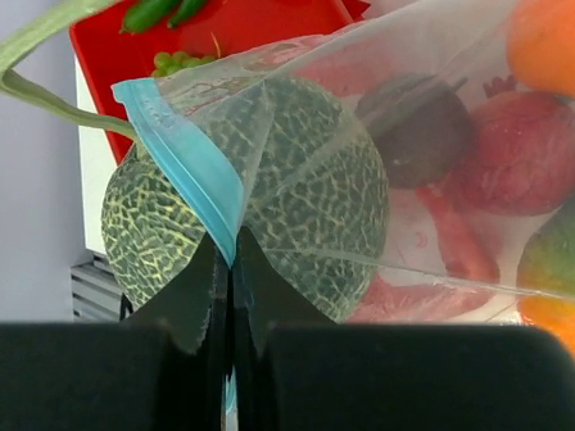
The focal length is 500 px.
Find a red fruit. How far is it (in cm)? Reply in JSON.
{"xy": [529, 159], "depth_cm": 30.0}
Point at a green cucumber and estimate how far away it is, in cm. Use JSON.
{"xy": [158, 3], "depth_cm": 53.1}
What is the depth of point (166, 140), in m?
0.137
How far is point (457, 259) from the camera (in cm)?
31.3
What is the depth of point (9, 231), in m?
0.726
